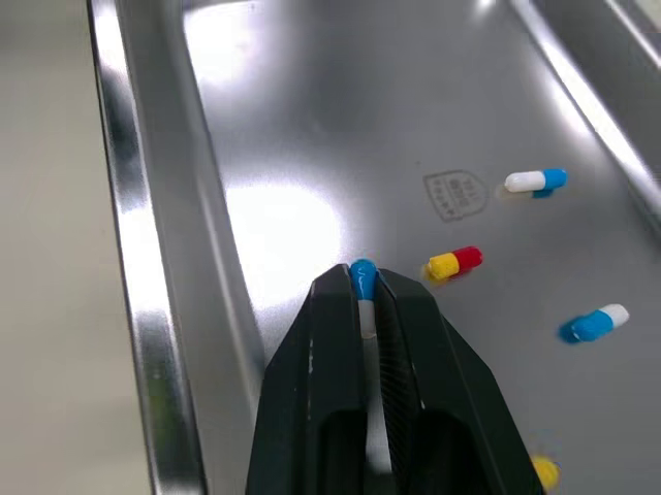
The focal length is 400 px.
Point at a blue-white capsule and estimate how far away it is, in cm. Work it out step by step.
Location: (549, 179)
Edges: (505, 182), (566, 178)
Size in pixels = sqrt((566 - 505)^2 + (182 - 178)^2) = 61 px
True size: about 2.3 cm
Distance = focal length * true size / size in pixels = 400 * 2.3 / 61 = 15.1 cm
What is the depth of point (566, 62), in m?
0.19
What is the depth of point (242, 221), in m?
0.14
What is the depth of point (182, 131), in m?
0.14
